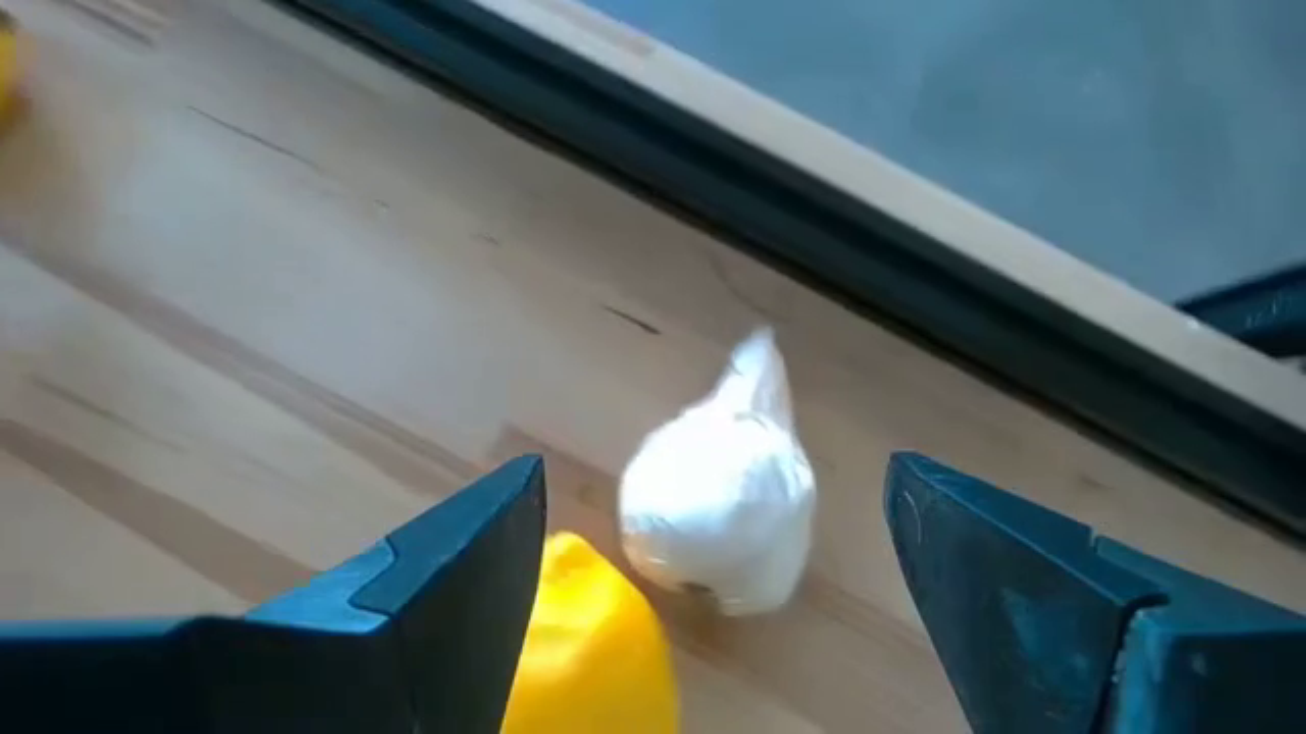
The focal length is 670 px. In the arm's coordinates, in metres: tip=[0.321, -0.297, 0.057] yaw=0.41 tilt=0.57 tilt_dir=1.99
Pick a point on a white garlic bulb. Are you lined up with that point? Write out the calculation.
White garlic bulb: pixel (719, 488)
Going straight down, the gripper lands at: (720, 486)
Error right in the image: about 0.000 m
Error up in the image: about 0.000 m
Image right, in the arm's axes = (cos(yaw), sin(yaw)) = (cos(0.41), sin(0.41)) = (0.917, 0.399)
Image up, in the arm's axes = (-sin(yaw), cos(yaw)) = (-0.399, 0.917)
Move = error right * image right + error up * image up = 0.000 * (0.917, 0.399) + 0.000 * (-0.399, 0.917) = (0.000, 0.000) m
Target = tip + move = (0.321, -0.297) + (0.000, 0.000) = (0.321, -0.297) m
Length of the move = sqrt(0.000^2 + 0.000^2) = 0.000 m
Lined up (within 0.02 m)? 0.000 < 0.02, so yes
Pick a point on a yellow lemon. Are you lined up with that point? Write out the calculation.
Yellow lemon: pixel (596, 679)
Going straight down, the gripper lands at: (720, 486)
Error right in the image: about -0.024 m
Error up in the image: about -0.034 m
Image right, in the arm's axes = (cos(yaw), sin(yaw)) = (cos(0.41), sin(0.41)) = (0.917, 0.399)
Image up, in the arm's axes = (-sin(yaw), cos(yaw)) = (-0.399, 0.917)
Move = error right * image right + error up * image up = -0.024 * (0.917, 0.399) + (-0.034) * (-0.399, 0.917) = (-0.008, -0.041) m
Target = tip + move = (0.321, -0.297) + (-0.008, -0.041) = (0.313, -0.338) m
Length of the move = sqrt((-0.008)^2 + (-0.041)^2) = 0.042 m
Lined up (within 0.02 m)? 0.042 >= 0.02, so no
